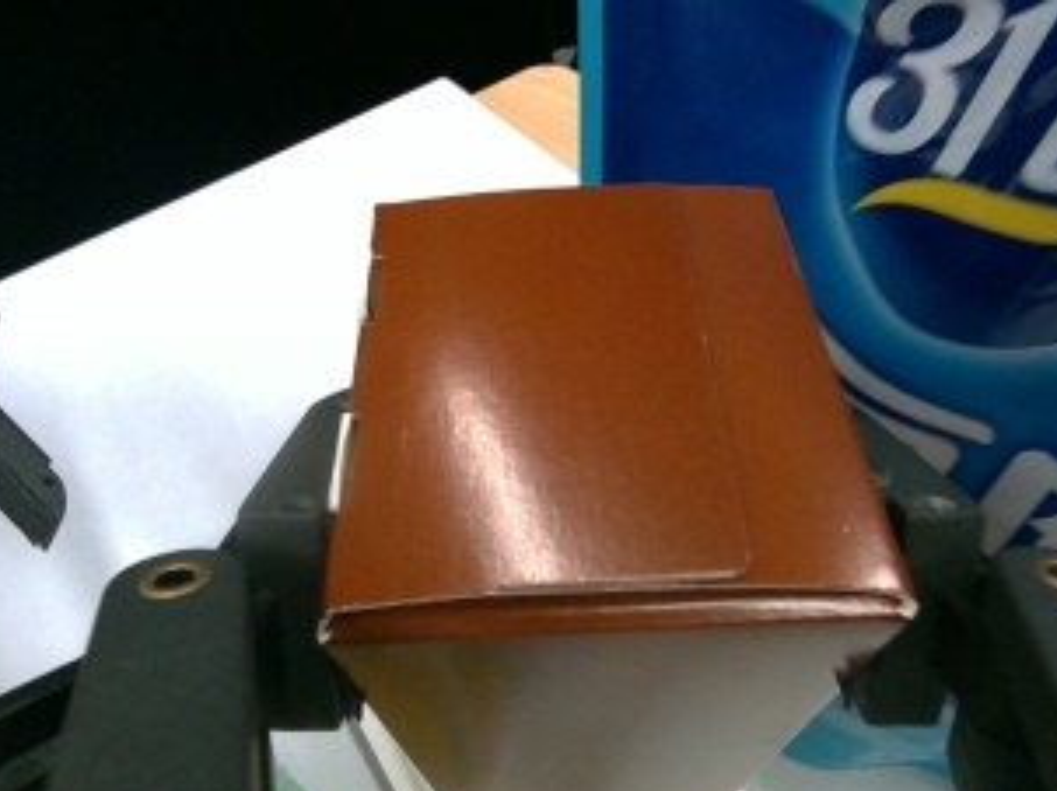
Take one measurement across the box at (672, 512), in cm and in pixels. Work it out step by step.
Actual size ~ 5.3 cm
Opposite edges: (337, 512), (883, 512)
Size in the image = 883 - 337 = 546 px
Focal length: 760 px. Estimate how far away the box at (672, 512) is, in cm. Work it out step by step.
Depth = focal length * actual size / size in the image = 760 * 5.3 / 546 = 7.4 cm
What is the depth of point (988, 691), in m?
0.072
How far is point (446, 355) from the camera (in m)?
0.085
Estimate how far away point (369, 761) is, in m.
0.260
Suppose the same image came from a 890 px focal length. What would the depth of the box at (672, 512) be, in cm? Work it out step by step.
Depth = focal length * actual size / size in the image = 890 * 5.3 / 546 = 8.6 cm
